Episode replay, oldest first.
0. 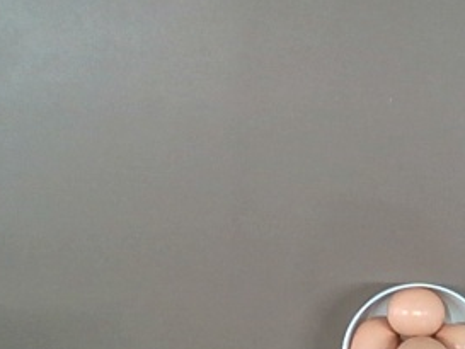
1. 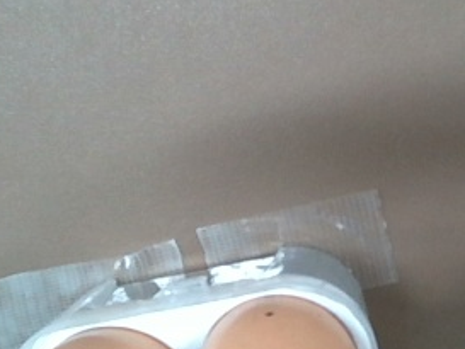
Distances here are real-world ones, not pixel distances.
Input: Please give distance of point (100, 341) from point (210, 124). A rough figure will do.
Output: 69 millimetres.
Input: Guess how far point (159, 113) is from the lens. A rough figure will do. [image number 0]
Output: 556 millimetres.
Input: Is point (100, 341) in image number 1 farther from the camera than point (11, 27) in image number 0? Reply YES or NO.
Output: NO.
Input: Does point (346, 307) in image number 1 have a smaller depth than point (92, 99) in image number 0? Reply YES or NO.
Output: YES.
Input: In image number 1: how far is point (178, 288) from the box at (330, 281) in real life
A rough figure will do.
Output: 45 millimetres.
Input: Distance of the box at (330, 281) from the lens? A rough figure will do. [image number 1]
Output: 179 millimetres.
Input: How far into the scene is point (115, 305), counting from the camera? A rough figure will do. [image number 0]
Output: 577 millimetres.
